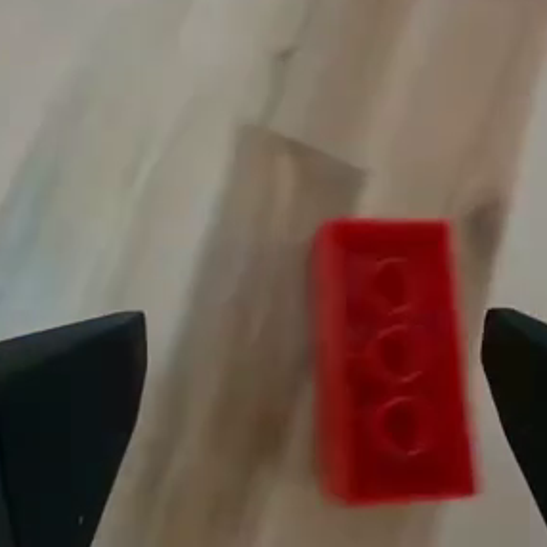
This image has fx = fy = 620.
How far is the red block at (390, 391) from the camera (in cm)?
14.5
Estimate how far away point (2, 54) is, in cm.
17.0
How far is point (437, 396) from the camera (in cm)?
14.7
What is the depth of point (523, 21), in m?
0.207
